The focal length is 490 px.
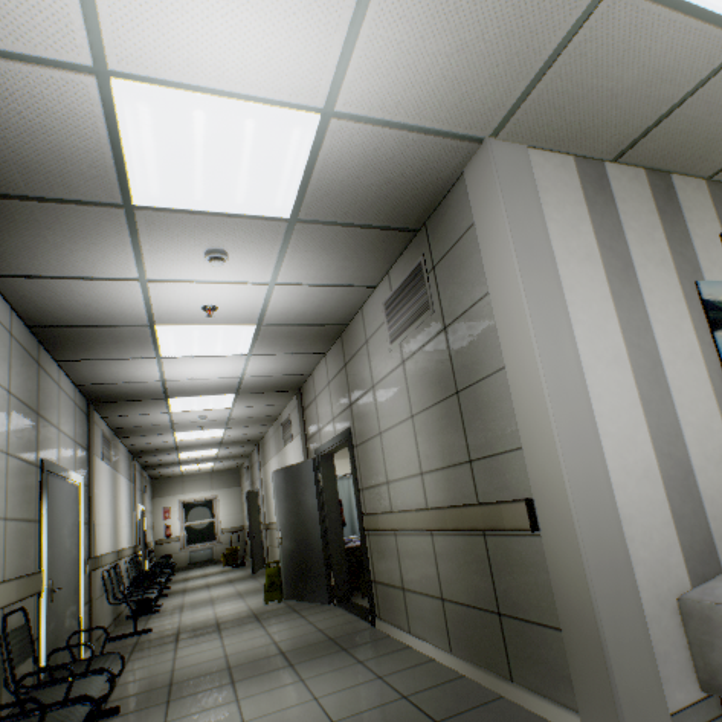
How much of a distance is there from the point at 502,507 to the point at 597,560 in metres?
0.66

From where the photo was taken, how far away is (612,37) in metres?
2.31

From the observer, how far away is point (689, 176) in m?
3.53

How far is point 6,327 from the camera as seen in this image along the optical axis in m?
4.20

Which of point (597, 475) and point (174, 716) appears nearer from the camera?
point (597, 475)

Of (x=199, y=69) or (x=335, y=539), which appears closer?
(x=199, y=69)

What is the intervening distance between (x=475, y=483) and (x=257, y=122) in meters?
2.50

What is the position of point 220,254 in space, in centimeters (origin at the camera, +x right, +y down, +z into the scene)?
(-101, -78, 377)

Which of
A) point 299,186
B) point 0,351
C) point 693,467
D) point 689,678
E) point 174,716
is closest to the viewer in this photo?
point 689,678

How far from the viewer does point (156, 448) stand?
11900 mm

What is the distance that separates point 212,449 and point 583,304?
1218 cm

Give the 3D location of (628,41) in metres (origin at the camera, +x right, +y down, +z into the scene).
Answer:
(1.33, -1.57, 2.34)

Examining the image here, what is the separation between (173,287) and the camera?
4.30 meters

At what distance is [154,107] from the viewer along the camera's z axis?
2.50 meters

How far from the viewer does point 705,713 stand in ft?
7.19

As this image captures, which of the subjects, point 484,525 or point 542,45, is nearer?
point 542,45

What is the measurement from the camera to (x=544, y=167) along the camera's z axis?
3041mm

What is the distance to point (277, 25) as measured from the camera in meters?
2.14

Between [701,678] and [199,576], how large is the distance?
1464 centimetres

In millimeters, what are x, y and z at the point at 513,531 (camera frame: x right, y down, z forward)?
(925, 1029, 2820)

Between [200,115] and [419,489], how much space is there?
3030 mm

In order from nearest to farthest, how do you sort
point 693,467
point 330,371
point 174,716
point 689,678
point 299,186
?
point 689,678 < point 693,467 < point 299,186 < point 174,716 < point 330,371

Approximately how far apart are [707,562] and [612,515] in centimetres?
72
